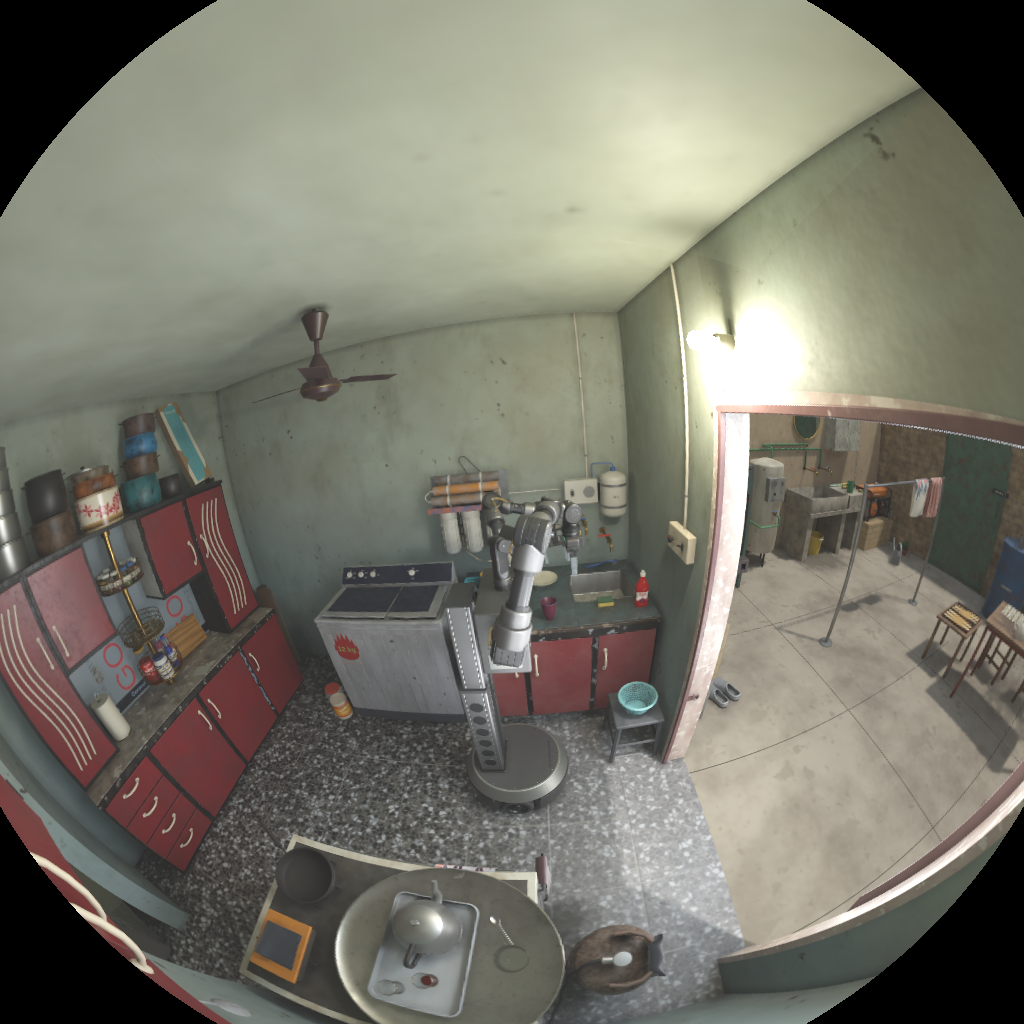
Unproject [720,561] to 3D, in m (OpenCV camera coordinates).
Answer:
(0.812, 0.193, 1.214)

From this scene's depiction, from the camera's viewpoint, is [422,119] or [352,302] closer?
[422,119]

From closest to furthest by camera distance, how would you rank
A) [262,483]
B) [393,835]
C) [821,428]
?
[393,835] < [262,483] < [821,428]

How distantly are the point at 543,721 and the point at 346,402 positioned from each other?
255.1 cm

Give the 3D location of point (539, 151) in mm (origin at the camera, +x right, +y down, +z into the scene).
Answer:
(58, -758, 472)

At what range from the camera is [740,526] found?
1170mm

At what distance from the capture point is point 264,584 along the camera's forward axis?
2554mm

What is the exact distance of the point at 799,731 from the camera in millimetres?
1464

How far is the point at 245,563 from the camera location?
2519 mm

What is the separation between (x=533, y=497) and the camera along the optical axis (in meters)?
2.369

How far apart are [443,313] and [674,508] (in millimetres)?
1601

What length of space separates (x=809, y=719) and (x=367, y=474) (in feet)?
11.669

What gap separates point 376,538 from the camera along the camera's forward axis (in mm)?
2493

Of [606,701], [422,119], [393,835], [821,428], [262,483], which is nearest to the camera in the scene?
[422,119]

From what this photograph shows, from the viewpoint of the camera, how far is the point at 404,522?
244.8 centimetres

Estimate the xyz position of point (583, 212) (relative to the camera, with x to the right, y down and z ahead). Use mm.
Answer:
(205, -861, 754)

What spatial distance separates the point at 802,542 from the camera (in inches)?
134.32

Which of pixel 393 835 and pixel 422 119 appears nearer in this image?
pixel 422 119

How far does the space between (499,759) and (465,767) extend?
489 mm

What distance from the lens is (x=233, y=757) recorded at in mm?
1433

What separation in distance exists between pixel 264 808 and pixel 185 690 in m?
0.877

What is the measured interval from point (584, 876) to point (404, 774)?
1.218 meters

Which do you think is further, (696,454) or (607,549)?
(607,549)
